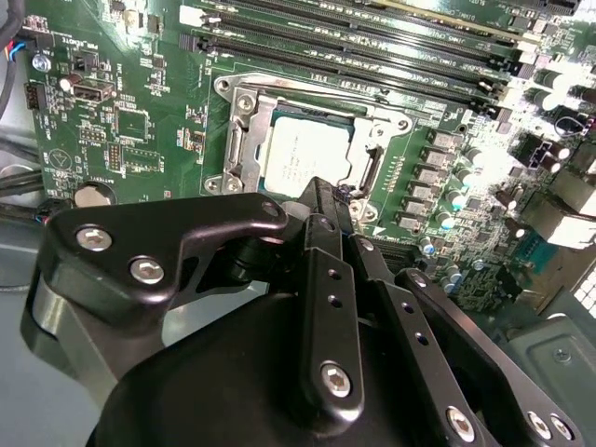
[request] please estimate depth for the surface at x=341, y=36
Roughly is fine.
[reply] Approx. 17cm
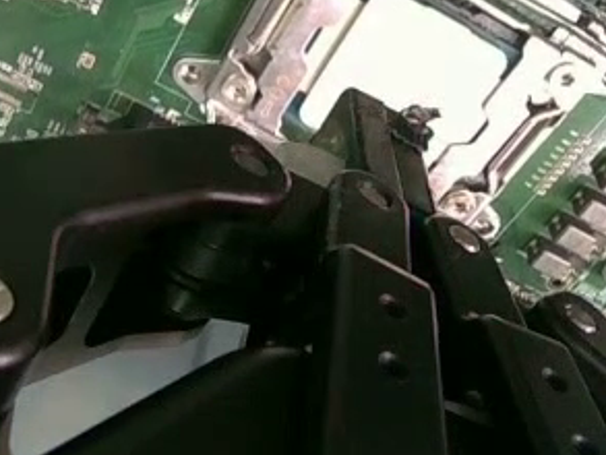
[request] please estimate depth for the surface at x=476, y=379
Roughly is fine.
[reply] Approx. 10cm
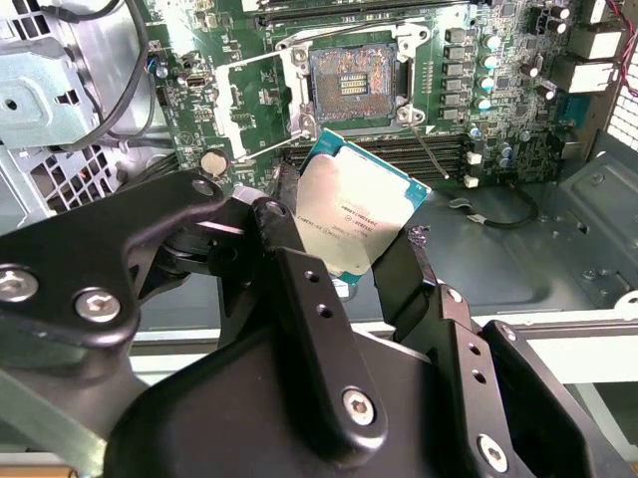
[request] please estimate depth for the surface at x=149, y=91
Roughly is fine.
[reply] Approx. 30cm
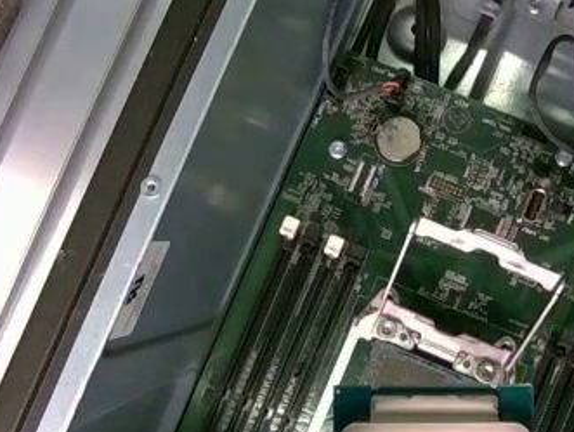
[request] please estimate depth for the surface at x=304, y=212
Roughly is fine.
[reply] Approx. 31cm
